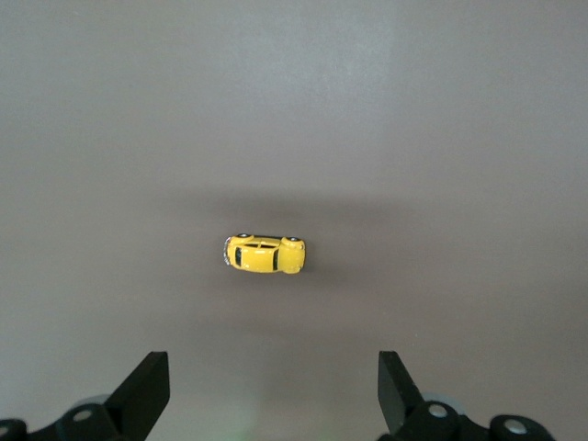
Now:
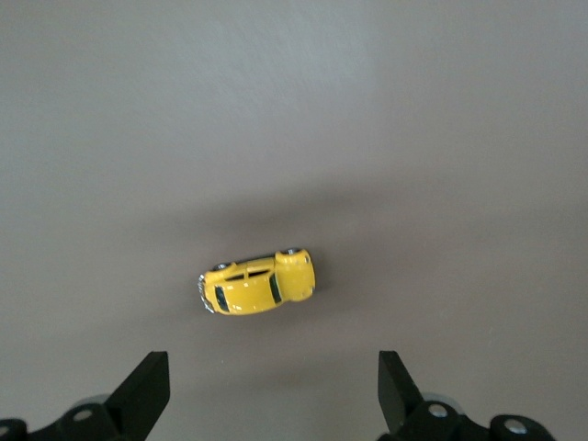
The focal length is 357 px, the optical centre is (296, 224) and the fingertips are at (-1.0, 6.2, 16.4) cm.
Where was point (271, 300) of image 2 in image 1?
[270, 267]
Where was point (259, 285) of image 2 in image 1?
[265, 254]
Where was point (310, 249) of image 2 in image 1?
[306, 241]
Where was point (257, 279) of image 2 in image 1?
[265, 250]
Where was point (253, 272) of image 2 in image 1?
[264, 245]
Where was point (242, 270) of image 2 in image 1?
[257, 241]
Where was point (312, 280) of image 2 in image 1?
[302, 262]
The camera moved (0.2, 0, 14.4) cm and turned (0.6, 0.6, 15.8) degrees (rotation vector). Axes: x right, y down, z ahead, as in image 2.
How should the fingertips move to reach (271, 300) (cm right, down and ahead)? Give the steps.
Same point in image 1: (270, 267)
Lens distortion: small
Without the rotation = (270, 267) rotated by (-0.6, -0.6, -15.8) degrees = (279, 277)
Disparity in y = 277 - 300 = -23 px
Pixels from centre = 277 - 224 = 53 px
Depth = (focal length * move down - pixels from centre * move ahead) / disparity = (357 * 0 - 53 * 14.4) / (-23) = (0 - 763.2) / (-23) = -763.2 / (-23) = 33.2 cm
Right of the camera = (x - centre x) * depth / focal length = (271 - 296) * 33.2 / 357 = -2.3 cm
Down from the camera = (y - centre y) * depth / focal length = (300 - 224) * 33.2 / 357 = 7.1 cm
Offset = (right, down, depth) - fingertips = (-2.3, 7.1, 33.2) - (-1.0, 6.2, 16.4) = (-1.3, 0.9, 16.8) cm
Would the fingertips close on that exact spot? no
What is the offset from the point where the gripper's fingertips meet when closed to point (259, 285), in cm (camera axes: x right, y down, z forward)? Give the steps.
Same point in image 1: (265, 254)
Lens distortion: small
Without the rotation = (265, 254) rotated by (-0.6, -0.6, -15.8) degrees = (271, 266)
Disparity in y = 266 - 285 = -19 px
Pixels from centre = 266 - 224 = 42 px
Depth = (focal length * move down - pixels from centre * move ahead) / disparity = (357 * 0 - 42 * 14.4) / (-19) = (0 - 604.8) / (-19) = -604.8 / (-19) = 31.8 cm
Right of the camera = (x - centre x) * depth / focal length = (259 - 296) * 31.8 / 357 = -3.3 cm
Down from the camera = (y - centre y) * depth / focal length = (285 - 224) * 31.8 / 357 = 5.4 cm
Offset = (right, down, depth) - fingertips = (-3.3, 5.4, 31.8) - (-1.0, 6.2, 16.4) = (-2.3, -0.8, 15.4) cm
Would the fingertips close on that exact spot? no
